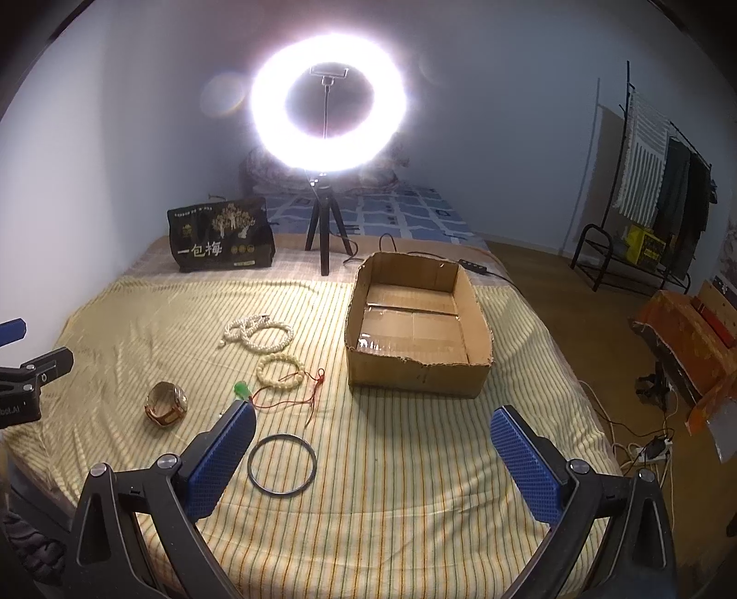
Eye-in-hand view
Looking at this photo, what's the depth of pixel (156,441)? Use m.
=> 0.233 m
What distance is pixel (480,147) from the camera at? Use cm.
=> 146.0 cm
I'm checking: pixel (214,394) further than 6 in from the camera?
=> yes
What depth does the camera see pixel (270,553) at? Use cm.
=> 16.9 cm
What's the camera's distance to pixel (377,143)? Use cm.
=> 45.4 cm
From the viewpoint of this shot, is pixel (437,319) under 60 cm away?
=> yes
